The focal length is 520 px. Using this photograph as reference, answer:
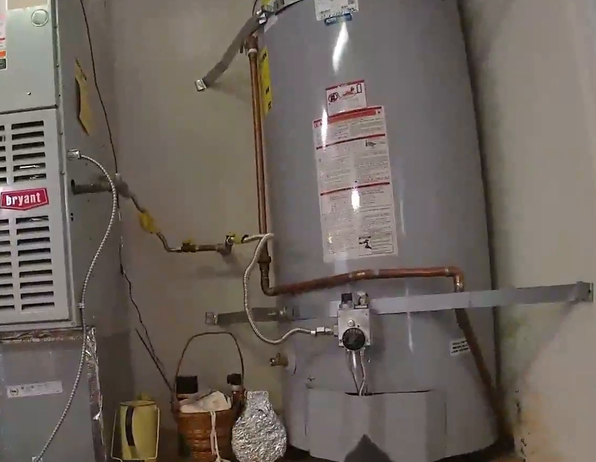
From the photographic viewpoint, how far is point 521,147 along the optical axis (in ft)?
4.837

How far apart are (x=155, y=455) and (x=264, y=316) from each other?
60.4 centimetres

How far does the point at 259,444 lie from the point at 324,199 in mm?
715

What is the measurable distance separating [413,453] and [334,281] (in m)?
0.467

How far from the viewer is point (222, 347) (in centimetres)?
188.4

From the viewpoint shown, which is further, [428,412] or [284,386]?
[284,386]

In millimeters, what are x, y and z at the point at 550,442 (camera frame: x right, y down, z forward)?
(664, 518, 1311)

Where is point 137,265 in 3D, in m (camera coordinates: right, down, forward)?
(-0.575, 0.104, 1.847)

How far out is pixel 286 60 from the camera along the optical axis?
5.112 feet

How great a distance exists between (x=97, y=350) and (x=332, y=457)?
0.673 meters

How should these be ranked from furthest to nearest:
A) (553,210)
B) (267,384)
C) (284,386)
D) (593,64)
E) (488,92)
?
(267,384) > (488,92) > (284,386) > (553,210) > (593,64)

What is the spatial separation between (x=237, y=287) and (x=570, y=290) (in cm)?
108.5

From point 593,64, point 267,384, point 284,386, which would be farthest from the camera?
point 267,384

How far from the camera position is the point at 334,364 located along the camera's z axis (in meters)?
1.333

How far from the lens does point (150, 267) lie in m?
1.860

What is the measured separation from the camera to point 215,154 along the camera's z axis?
1.983m

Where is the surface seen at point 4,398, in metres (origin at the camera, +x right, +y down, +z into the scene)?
(-0.765, 0.421, 1.196)

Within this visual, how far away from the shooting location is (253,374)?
1.813m

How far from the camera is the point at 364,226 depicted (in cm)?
139.0

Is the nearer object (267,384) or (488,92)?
(488,92)

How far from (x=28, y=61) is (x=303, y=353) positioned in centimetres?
102.2

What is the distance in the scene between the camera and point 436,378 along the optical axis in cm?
131.7

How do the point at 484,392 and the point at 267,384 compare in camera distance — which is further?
the point at 267,384
